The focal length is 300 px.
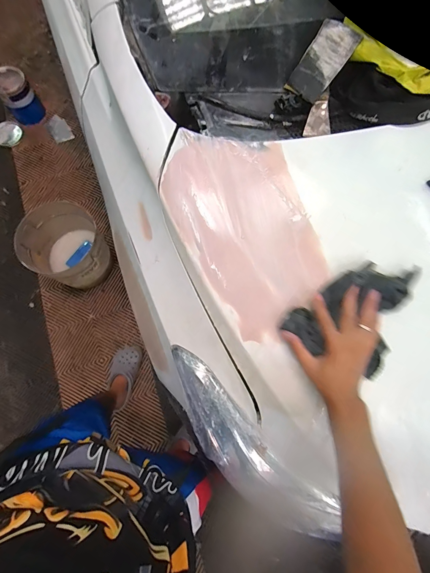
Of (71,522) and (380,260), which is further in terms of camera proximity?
(380,260)

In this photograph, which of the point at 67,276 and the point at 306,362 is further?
the point at 67,276

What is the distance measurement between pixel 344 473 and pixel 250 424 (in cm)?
19.3

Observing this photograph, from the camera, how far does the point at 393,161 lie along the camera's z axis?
0.509m

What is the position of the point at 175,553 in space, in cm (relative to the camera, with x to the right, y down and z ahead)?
(-5.2, 35.6, 39.6)

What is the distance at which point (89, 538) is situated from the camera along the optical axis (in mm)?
298

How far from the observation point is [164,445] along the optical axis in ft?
4.109

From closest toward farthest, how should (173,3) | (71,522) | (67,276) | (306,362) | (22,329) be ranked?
(71,522) → (306,362) → (173,3) → (67,276) → (22,329)

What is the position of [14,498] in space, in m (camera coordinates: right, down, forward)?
(-0.216, 0.229, 0.321)

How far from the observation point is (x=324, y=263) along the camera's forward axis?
19.23 inches

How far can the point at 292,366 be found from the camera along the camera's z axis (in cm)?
48.3

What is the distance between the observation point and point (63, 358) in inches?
53.34

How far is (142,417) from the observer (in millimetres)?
1295

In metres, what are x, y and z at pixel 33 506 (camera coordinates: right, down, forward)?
(-0.191, 0.232, 0.313)

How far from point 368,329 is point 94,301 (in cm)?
126.0

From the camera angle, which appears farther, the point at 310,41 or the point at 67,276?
the point at 67,276

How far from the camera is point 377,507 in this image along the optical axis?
33.9 cm

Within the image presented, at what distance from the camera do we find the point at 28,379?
1.300 metres

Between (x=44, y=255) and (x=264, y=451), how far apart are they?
129.0cm

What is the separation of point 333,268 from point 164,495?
43.8cm

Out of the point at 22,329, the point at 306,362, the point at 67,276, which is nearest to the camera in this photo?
the point at 306,362

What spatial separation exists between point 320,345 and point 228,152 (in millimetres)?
348

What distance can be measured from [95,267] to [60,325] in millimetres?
362
